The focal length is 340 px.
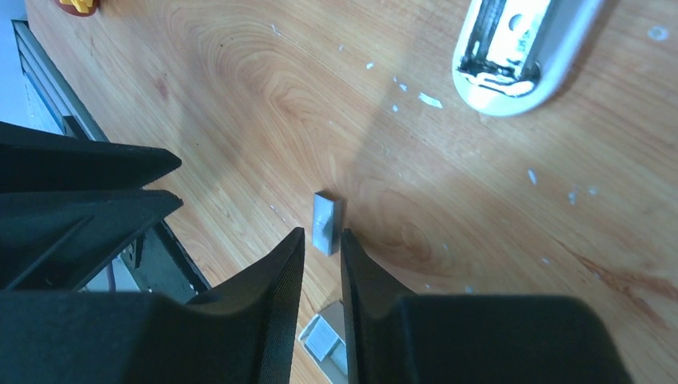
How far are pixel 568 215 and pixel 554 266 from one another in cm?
1.6

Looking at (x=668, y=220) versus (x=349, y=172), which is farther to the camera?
(x=349, y=172)

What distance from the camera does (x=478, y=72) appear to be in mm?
89

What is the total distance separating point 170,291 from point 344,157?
10.60 inches

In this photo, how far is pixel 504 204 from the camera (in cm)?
10.3

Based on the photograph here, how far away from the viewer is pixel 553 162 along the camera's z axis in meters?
0.092

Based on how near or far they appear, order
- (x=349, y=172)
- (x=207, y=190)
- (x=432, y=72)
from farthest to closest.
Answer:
(x=207, y=190) → (x=349, y=172) → (x=432, y=72)

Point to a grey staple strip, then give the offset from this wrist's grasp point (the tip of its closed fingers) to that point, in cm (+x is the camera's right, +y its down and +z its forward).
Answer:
(326, 220), offset (0.2, -0.6, 0.1)

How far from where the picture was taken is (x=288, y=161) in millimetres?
165

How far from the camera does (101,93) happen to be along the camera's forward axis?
0.321 meters

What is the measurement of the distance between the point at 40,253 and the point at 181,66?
124 mm

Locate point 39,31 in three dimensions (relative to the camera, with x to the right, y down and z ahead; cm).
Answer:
(-35.7, -19.1, 41.1)

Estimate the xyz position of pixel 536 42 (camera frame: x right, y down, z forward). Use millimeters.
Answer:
(45, -33, 77)

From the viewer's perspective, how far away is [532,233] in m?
0.100

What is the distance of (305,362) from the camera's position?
0.203 m

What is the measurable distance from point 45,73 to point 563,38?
57.1 cm

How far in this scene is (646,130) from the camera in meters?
0.078

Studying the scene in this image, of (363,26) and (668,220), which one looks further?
(363,26)
